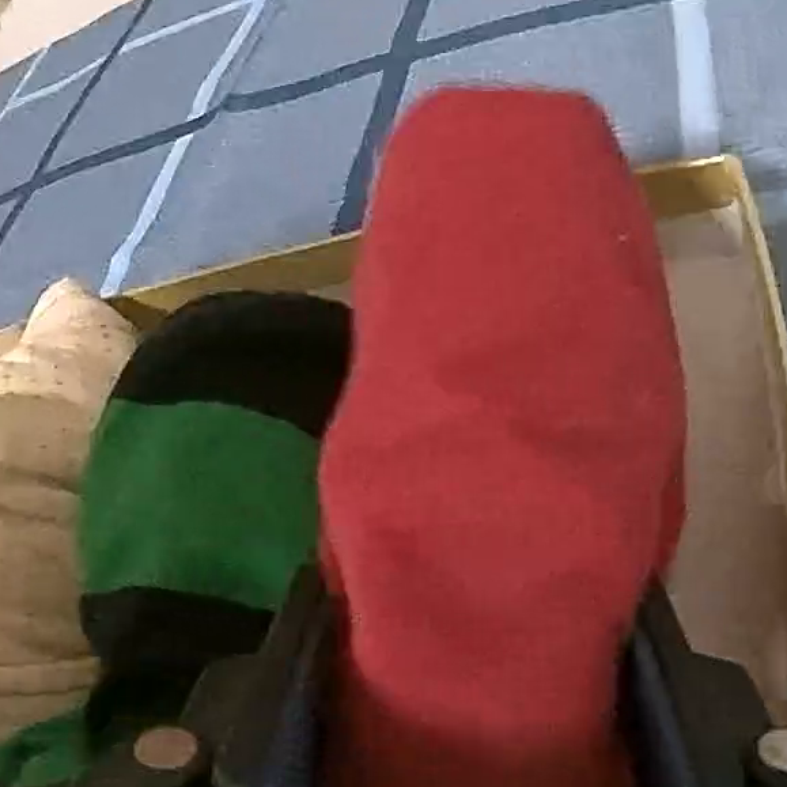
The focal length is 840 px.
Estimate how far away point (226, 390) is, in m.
0.15
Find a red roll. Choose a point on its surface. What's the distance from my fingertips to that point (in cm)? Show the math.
Where the fingertips would meet: at (469, 608), depth ~ 12.9 cm
Red roll: at (509, 428), depth ~ 10.4 cm
Ahead = object depth - fingertip depth = 10.4 - 12.9 = -2.5 cm
Right of the fingertips ~ 0.5 cm
Down from the fingertips ~ -3.0 cm
Distance = sqrt(ahead**2 + right**2 + down**2) = sqrt((-2.5)**2 + 0.5**2 + (-3.0)**2) = 3.9 cm
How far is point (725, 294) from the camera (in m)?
0.17
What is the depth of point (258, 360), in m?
0.15
